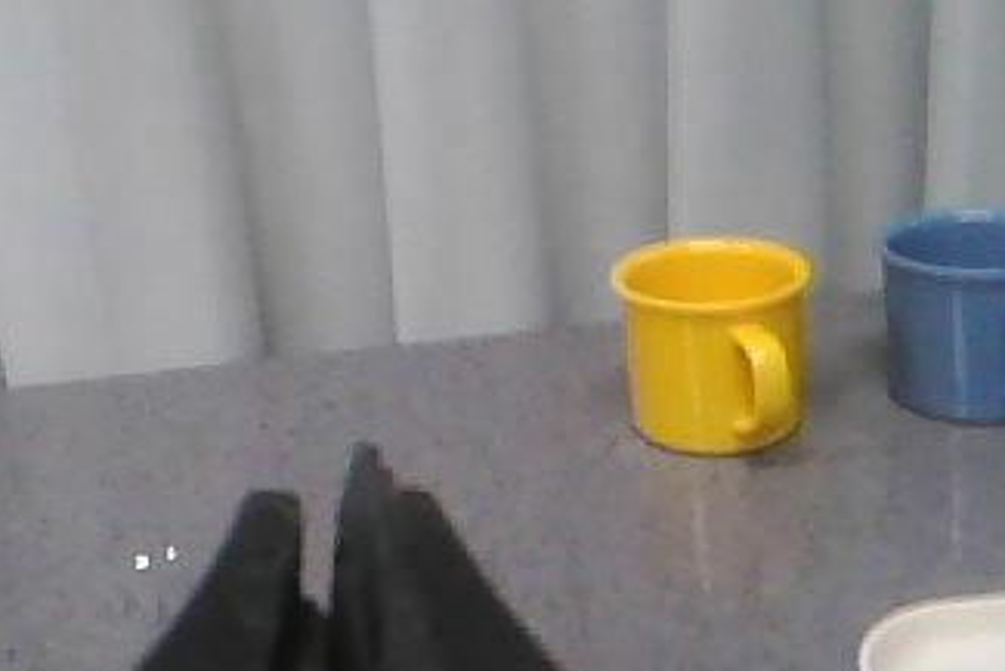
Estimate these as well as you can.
Question: Is the breadth of the yellow mug at (709, 304) smaller than 9 centimeters?
A. No
B. Yes
Answer: B

Question: How far off is the blue mug at (978, 276) from whoever took this picture?
A. 57.8 centimeters
B. 342.1 centimeters
C. 104.6 centimeters
D. 189.2 centimeters
Answer: A

Question: What's the distance from my viewpoint to the yellow mug at (709, 304)?
A. 36.3 centimeters
B. 63.7 centimeters
C. 111.8 centimeters
D. 20.7 centimeters
Answer: B

